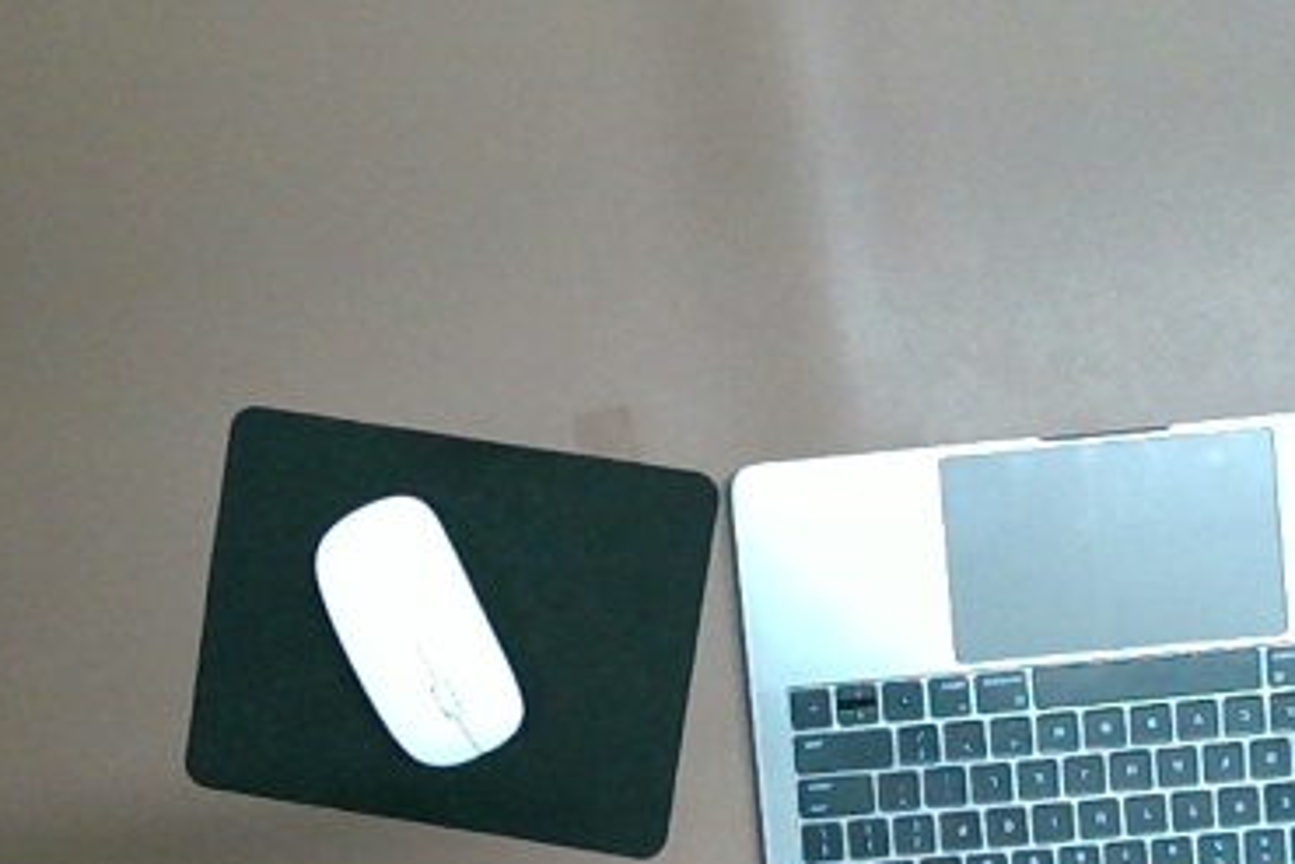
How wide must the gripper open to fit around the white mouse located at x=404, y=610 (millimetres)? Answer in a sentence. The width across the white mouse located at x=404, y=610 works out to 54 millimetres.
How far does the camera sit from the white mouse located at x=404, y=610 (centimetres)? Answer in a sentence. The white mouse located at x=404, y=610 appears at a camera distance of 54.0 centimetres.
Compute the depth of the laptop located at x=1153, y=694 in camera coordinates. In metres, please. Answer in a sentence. The estimated depth of the laptop located at x=1153, y=694 from the camera is 0.545 metres.
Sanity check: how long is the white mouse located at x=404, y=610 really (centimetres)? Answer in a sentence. The object referred to as the white mouse located at x=404, y=610 is roughly 11.1 centimetres long.
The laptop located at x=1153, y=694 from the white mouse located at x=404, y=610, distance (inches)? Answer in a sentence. A string stretched from the laptop located at x=1153, y=694 to the white mouse located at x=404, y=610 would measure 11.9 inches.
